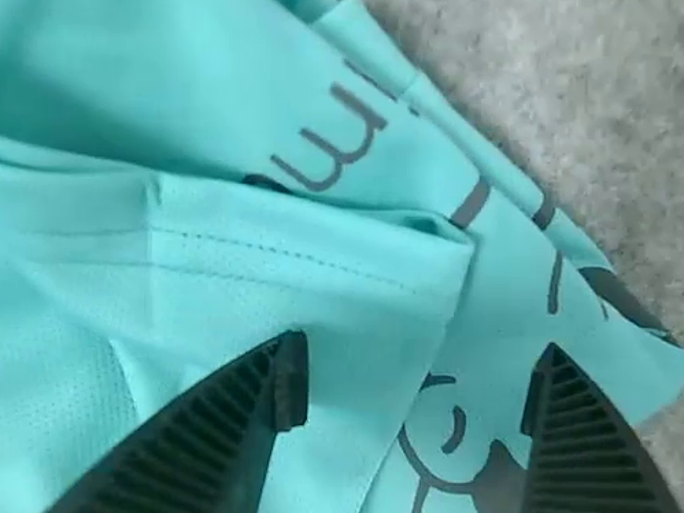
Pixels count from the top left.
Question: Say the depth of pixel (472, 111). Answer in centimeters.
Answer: ~13.5 centimeters

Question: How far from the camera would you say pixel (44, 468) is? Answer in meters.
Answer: ~0.129 meters

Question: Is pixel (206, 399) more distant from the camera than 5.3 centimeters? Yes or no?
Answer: yes

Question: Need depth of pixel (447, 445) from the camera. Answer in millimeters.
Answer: ~145 millimeters

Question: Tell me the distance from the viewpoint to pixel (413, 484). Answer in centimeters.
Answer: ~14.5 centimeters

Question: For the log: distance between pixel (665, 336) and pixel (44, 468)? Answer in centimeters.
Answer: ~14.0 centimeters

